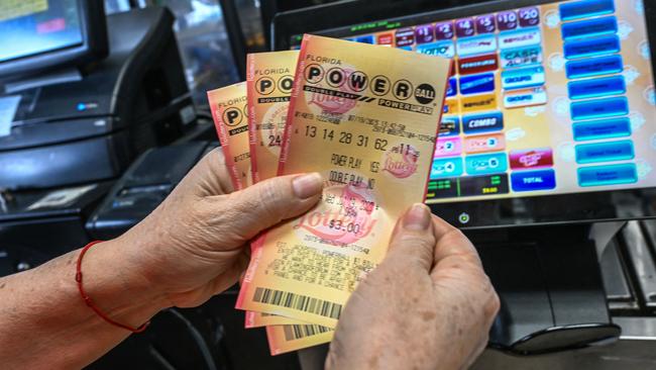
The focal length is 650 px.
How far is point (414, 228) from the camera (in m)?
0.32
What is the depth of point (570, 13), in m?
0.41
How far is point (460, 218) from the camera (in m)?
0.42
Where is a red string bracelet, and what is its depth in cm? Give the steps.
Position in the image: (91, 301)
Opposite edges: (78, 257), (132, 332)
Size in the image = sqrt((132 - 78)^2 + (332 - 257)^2) = 92 px
Real size ≈ 5.4 cm
Depth = focal length * real size / size in the image = 650 * 5.4 / 92 = 38.2 cm
